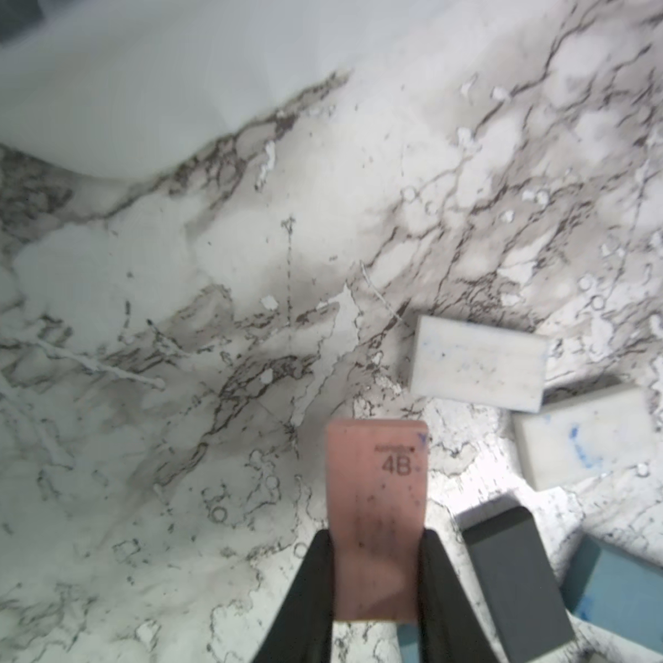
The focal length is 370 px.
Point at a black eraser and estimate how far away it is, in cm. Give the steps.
Location: (512, 567)
Opposite edges: (485, 598), (553, 572)
Span in pixels = √((553 − 485)² + (598 − 572)²) = 73 px
True span ≈ 2.5 cm
Depth = focal length × true span / span in pixels = 370 × 2.5 / 73 = 12.7 cm
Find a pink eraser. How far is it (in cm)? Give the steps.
Location: (375, 450)
Opposite edges: (377, 420), (377, 619)
Span in pixels = 619 − 420 = 199 px
True span ≈ 4.2 cm
Depth = focal length × true span / span in pixels = 370 × 4.2 / 199 = 7.8 cm
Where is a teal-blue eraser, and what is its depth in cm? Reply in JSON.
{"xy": [626, 595], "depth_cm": 12.7}
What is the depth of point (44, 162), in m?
0.115
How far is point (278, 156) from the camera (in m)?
0.119
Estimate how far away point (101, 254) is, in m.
0.118
